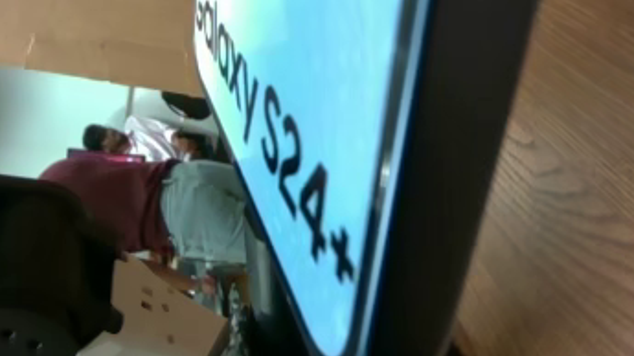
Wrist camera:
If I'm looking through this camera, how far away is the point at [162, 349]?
32.7 cm

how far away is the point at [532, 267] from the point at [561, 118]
11.7 cm

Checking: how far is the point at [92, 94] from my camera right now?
373.8 cm

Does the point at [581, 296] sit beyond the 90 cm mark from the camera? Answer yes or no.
no

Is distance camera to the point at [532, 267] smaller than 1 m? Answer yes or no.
yes

